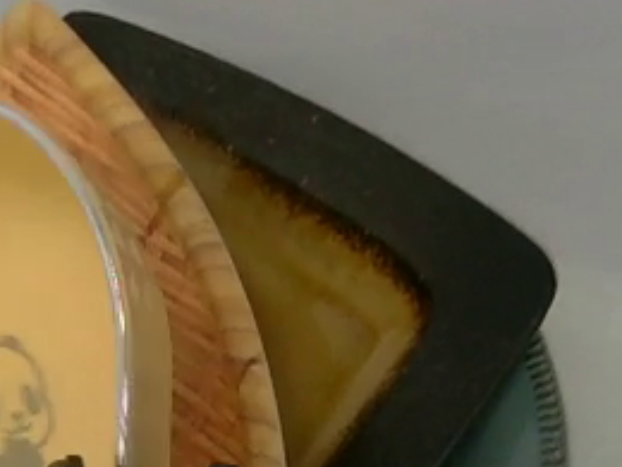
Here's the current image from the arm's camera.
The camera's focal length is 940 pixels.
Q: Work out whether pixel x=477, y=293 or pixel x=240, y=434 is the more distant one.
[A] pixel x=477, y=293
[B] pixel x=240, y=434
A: A
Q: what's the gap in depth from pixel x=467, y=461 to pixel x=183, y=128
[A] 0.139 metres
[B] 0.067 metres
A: B
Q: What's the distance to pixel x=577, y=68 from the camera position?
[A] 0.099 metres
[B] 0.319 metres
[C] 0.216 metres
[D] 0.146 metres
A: C
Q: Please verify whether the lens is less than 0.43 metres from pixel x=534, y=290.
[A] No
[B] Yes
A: B
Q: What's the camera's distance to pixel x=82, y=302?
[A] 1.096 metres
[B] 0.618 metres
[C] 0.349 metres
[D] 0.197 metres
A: D
